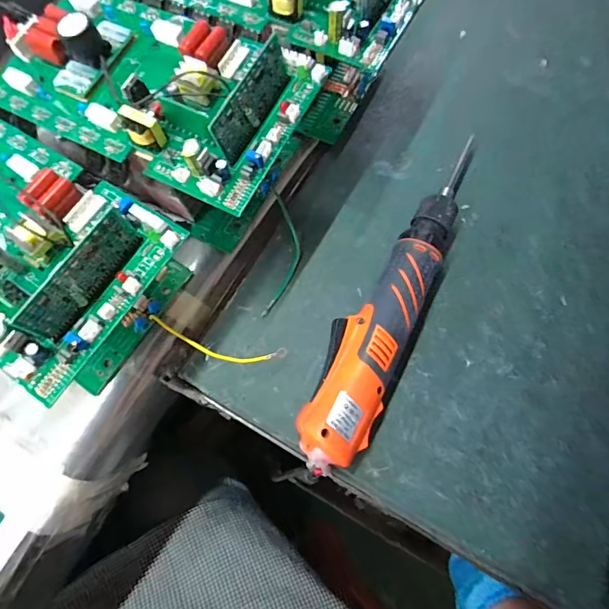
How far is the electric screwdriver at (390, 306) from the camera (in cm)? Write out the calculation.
Opposite edges: (468, 141), (328, 474)
Actual size parallel to the image plane ≈ 28.7 cm
Apparent size = √((468 − 328)² + (474 − 141)²) = 361 px
Focal length ≈ 420 px
Distance = focal length × actual size / apparent size = 420 × 28.7 / 361 = 33.4 cm
